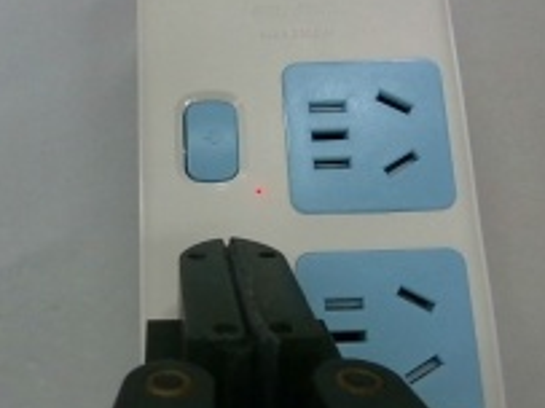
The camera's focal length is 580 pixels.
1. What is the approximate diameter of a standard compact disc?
A standard compact disc is approximately 12 centimetres in diameter.
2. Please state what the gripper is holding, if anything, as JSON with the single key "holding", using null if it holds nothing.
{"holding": null}
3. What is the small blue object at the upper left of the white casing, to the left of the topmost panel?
A rocker switch
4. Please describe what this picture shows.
The picture shows a closed black gripper over a white power strip with blue socket panels and a blue switch, lying on a plain grey surface.
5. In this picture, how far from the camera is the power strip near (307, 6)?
5.5 in
